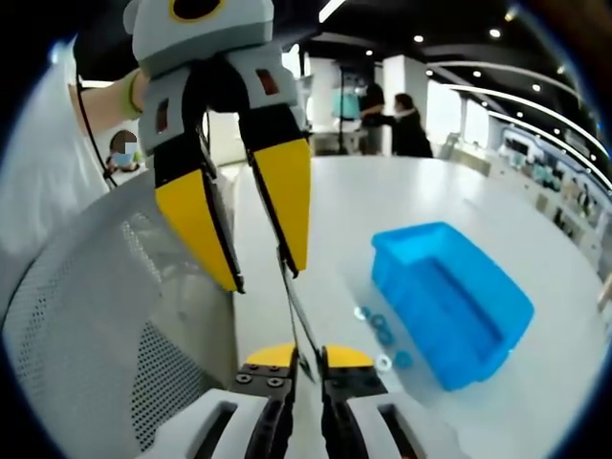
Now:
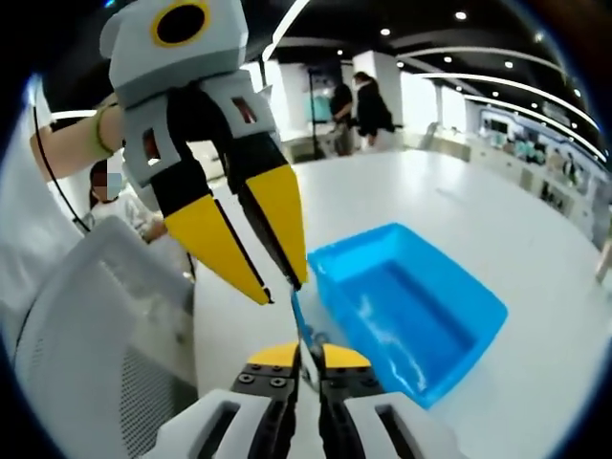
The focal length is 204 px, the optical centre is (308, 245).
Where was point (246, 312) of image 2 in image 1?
[295, 292]
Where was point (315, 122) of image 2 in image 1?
[342, 119]
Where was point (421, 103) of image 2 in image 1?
[445, 114]
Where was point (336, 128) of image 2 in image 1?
[361, 127]
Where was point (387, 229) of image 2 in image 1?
[434, 226]
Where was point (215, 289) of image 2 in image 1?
[257, 265]
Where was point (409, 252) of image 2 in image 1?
[453, 250]
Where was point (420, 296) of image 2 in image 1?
[460, 292]
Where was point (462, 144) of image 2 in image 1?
[482, 160]
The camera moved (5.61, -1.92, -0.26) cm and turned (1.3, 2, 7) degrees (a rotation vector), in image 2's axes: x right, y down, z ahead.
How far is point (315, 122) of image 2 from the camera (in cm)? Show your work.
Match in image 1: (342, 119)
Lens distortion: too large to triangulate
Depth ≈ 171.0 cm
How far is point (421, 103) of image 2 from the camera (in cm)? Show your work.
Match in image 1: (445, 114)
Lens distortion: too large to triangulate
Depth ≈ 335.7 cm
